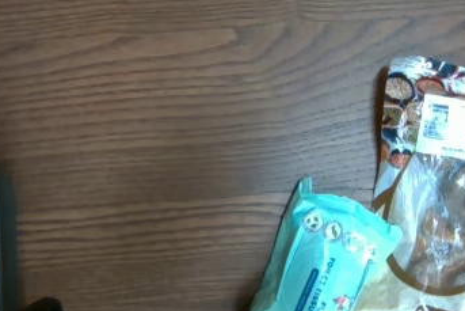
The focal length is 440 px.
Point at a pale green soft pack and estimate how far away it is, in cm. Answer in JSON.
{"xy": [335, 242], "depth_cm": 29.3}
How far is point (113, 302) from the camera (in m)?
0.311
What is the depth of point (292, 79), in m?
0.323
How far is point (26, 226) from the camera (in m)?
0.312
